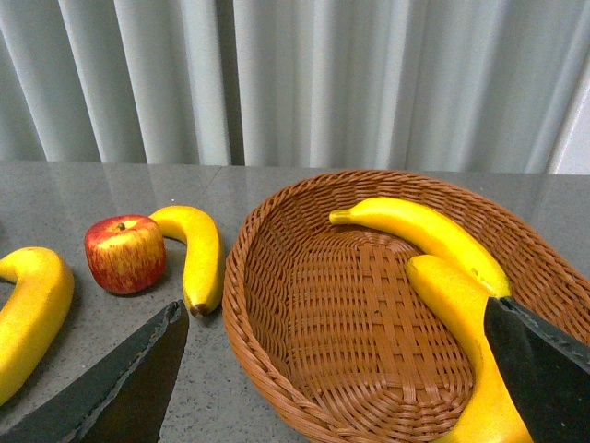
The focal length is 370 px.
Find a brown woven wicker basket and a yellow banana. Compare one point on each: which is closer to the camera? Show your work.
Brown woven wicker basket: pixel (333, 334), depth ≈ 28.9 cm
Yellow banana: pixel (415, 221), depth ≈ 37.3 cm
Depths: 28.9 < 37.3
Answer: brown woven wicker basket
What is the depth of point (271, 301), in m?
0.300
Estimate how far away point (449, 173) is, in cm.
62.7
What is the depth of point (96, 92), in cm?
59.3
